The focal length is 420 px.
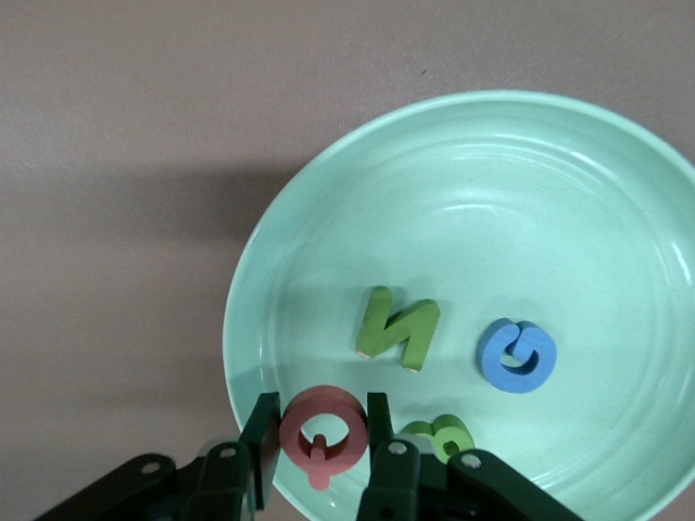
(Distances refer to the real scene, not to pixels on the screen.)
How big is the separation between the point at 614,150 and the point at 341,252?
0.11m

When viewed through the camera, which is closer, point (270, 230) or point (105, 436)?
point (270, 230)

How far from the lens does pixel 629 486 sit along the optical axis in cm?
17.5

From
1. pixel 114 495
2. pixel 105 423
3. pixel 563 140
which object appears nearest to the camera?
pixel 114 495

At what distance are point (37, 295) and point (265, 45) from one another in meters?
0.15

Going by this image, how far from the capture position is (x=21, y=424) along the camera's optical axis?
0.20m

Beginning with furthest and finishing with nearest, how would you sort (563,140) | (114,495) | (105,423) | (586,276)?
1. (105,423)
2. (586,276)
3. (563,140)
4. (114,495)

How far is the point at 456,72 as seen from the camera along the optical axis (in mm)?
161

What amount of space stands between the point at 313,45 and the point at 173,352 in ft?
0.47

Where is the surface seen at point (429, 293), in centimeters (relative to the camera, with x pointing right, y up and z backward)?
(3.3, -1.3, -17.7)

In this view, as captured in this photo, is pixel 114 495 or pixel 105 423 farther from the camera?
pixel 105 423

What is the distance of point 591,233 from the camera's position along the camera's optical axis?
16.7cm

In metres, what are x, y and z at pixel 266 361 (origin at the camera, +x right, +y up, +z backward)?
(-0.035, -0.042, -0.177)

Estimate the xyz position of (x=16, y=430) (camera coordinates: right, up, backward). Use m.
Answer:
(-0.162, -0.082, -0.203)

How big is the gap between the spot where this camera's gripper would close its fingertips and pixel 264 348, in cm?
3.6

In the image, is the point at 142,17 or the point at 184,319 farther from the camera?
the point at 184,319

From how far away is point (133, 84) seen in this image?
16.5 cm

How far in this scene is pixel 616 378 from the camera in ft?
0.59

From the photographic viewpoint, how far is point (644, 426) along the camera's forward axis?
177 mm

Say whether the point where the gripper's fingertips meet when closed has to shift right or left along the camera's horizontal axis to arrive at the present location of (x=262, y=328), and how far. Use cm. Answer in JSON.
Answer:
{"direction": "left", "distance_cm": 2.5}

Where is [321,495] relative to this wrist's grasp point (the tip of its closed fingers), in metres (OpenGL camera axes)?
(-0.001, -0.042, -0.018)

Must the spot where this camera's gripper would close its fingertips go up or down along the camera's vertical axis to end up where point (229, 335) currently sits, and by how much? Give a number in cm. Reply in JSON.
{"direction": "up", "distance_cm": 3.2}

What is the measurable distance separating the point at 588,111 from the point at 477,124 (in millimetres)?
35

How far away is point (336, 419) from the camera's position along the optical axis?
18.5 cm

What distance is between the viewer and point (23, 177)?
175 millimetres

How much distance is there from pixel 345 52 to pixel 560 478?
0.20 metres
